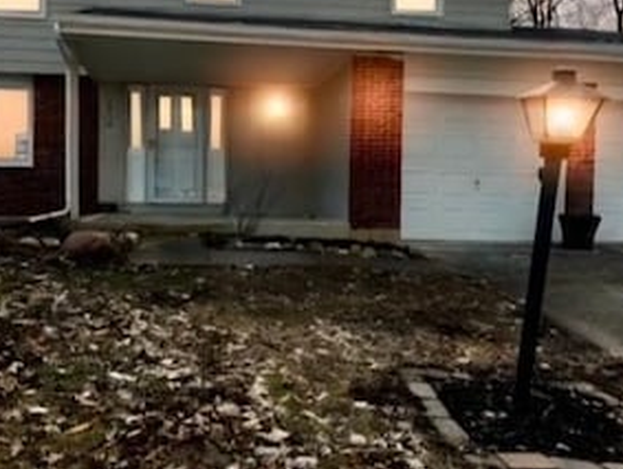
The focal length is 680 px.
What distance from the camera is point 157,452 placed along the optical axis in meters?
3.12

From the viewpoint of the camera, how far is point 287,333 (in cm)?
512

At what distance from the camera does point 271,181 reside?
12299 millimetres

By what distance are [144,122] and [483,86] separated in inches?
223

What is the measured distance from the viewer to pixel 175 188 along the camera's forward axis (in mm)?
11924

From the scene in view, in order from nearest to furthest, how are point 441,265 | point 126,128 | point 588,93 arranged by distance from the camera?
1. point 588,93
2. point 441,265
3. point 126,128

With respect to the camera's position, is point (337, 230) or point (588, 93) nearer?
point (588, 93)

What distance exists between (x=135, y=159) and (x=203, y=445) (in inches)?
359

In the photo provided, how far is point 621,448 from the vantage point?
11.5ft

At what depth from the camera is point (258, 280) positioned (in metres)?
6.85

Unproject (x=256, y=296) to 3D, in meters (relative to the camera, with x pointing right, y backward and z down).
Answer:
(-0.52, -6.21, 0.56)

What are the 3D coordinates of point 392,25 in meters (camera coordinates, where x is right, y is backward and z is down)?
(1.34, -11.54, -3.53)

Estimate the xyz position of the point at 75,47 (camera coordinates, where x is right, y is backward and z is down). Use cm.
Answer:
(-331, -930, -262)

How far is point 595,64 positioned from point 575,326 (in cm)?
558

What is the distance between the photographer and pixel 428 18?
40.9ft

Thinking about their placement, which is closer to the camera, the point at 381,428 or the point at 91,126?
the point at 381,428

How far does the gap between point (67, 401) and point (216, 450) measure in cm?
100

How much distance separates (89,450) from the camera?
3.12 meters

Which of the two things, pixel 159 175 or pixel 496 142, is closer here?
pixel 496 142

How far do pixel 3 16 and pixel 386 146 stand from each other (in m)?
6.67

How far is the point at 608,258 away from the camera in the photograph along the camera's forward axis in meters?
9.11

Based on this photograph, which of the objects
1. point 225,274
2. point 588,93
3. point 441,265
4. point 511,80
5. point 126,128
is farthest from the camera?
point 126,128

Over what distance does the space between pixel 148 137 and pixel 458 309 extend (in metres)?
7.33
